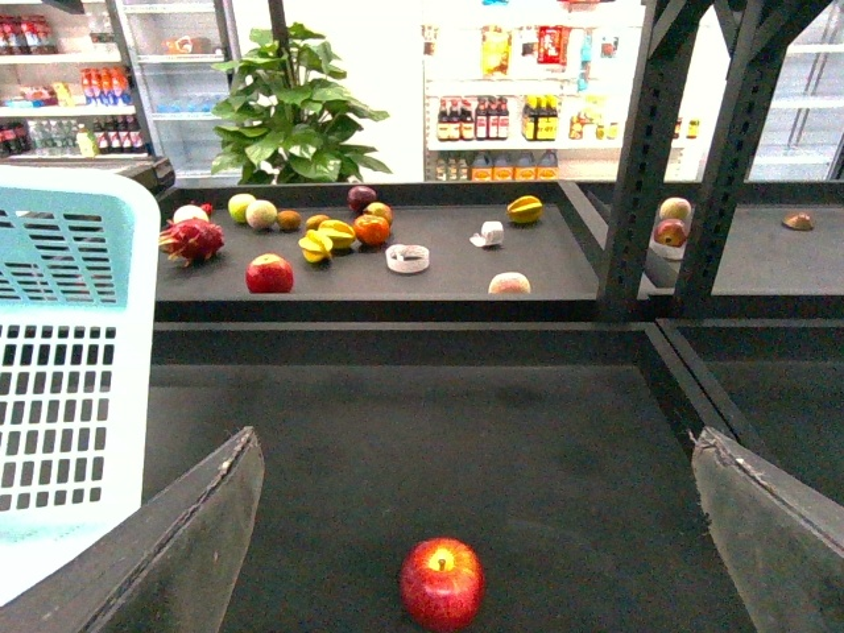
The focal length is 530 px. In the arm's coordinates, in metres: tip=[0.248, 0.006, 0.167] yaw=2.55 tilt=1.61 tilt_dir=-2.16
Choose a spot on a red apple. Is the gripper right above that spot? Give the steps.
Red apple: at (442, 582)
Spot straight below the gripper: below the image
Error right in the image: about -0.002 m
Error up in the image: about 0.222 m
Image right, in the arm's axes = (cos(yaw), sin(yaw)) = (cos(2.55), sin(2.55)) = (-0.830, 0.558)
Image up, in the arm's axes = (-sin(yaw), cos(yaw)) = (-0.558, -0.830)
Move = error right * image right + error up * image up = -0.002 * (-0.830, 0.558) + 0.222 * (-0.558, -0.830) = (-0.122, -0.185) m
Goal = tip + move = (0.248, 0.006) + (-0.122, -0.185) = (0.126, -0.179) m
Distance to move = sqrt((-0.122)^2 + (-0.185)^2) = 0.222 m
Lined up (within 0.02 m)? 0.222 >= 0.02, so no
